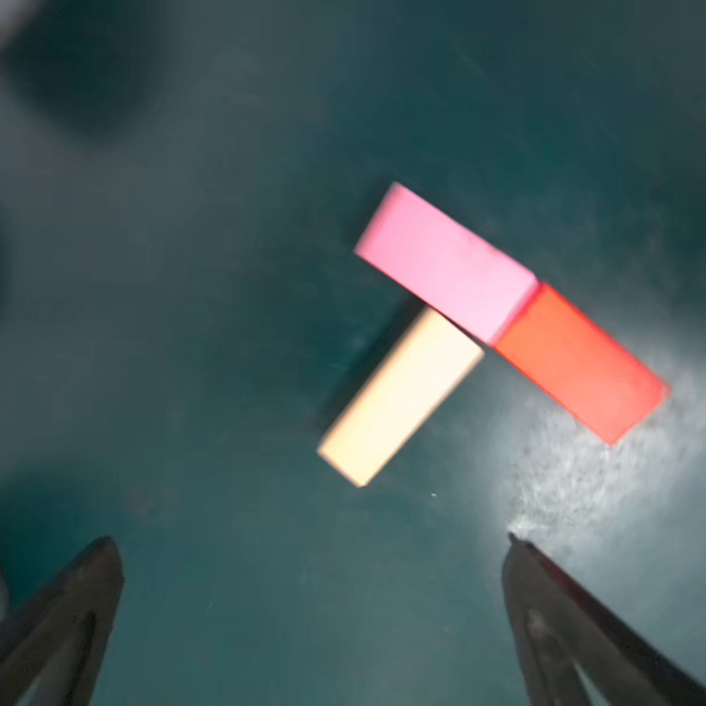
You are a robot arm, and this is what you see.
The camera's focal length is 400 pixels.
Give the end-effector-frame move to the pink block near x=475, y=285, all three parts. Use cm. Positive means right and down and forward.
[5.9, -4.1, 7.5]
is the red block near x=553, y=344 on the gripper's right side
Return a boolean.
true
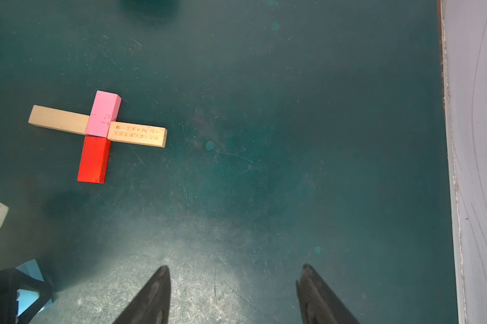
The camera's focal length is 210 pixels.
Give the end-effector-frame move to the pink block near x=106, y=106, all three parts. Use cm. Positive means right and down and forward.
[-17.8, -1.6, 24.2]
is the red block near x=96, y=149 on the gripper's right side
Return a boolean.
false
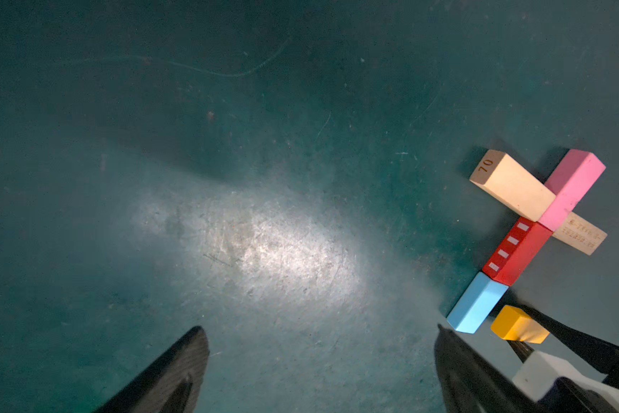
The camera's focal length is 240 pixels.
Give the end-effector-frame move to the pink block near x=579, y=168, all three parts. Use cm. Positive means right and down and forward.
[19.7, -3.2, 11.3]
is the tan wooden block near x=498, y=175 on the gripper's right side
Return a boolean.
true
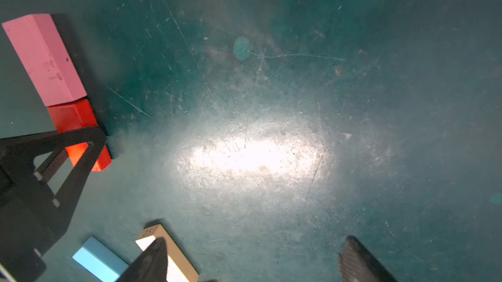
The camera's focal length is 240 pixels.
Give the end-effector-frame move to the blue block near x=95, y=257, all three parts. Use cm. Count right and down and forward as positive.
[-17.0, 15.8, 10.7]
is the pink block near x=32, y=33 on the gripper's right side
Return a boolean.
false
